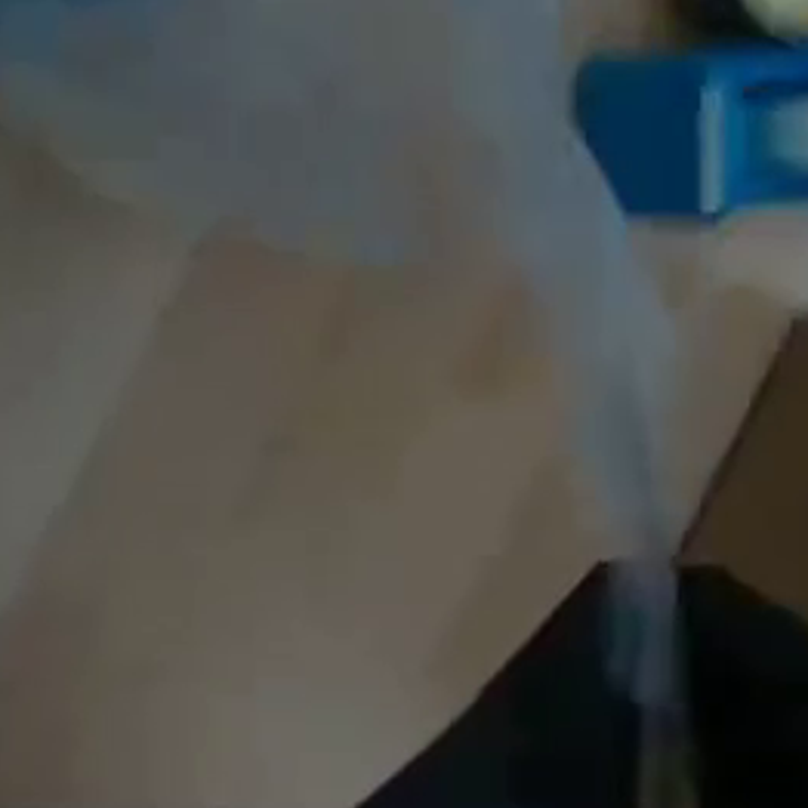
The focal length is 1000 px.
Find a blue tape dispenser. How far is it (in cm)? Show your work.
Position in the image: (726, 131)
Endpoints: (774, 46), (783, 200)
Apparent span = sqrt((783 - 774)^2 + (200 - 46)^2) = 154 px
True span ≈ 4.4 cm
Depth = focal length * true span / apparent span = 1000 * 4.4 / 154 = 28.6 cm
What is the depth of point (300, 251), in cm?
28.1
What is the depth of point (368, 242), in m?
0.29
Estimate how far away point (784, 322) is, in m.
0.37
